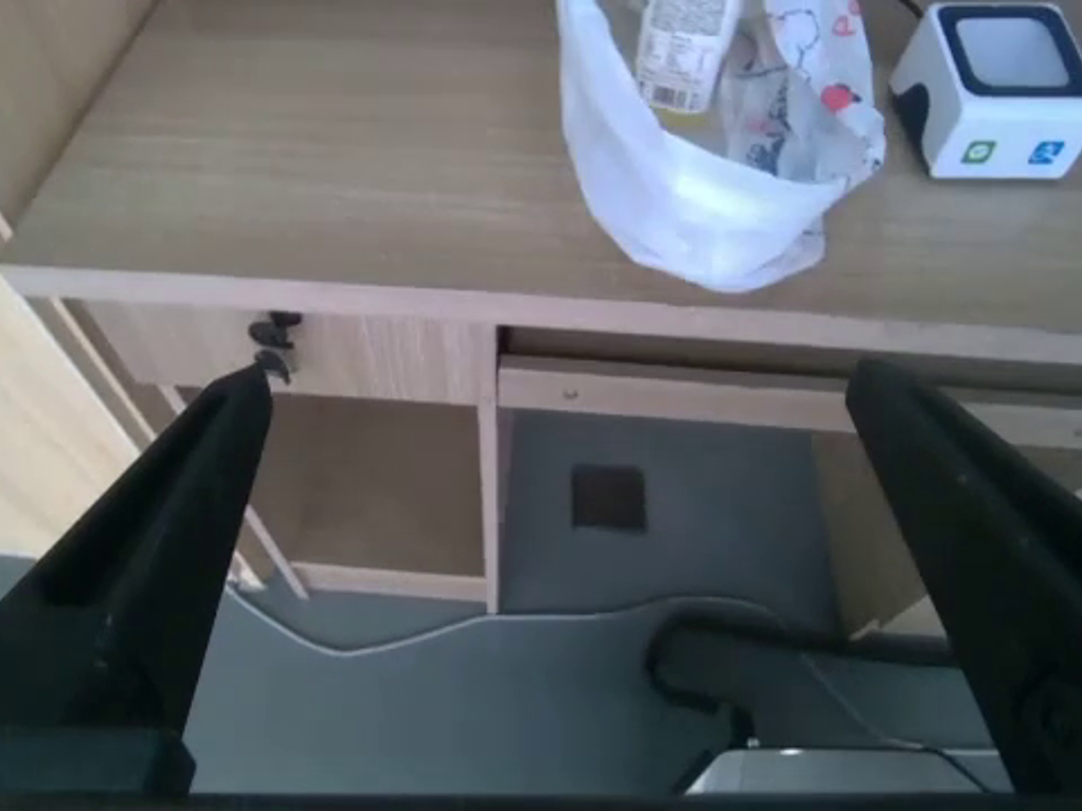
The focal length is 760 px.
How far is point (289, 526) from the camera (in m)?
0.96
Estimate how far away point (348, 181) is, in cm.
50.3
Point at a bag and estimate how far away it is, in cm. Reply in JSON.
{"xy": [708, 206], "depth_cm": 38.3}
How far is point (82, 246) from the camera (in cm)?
47.3
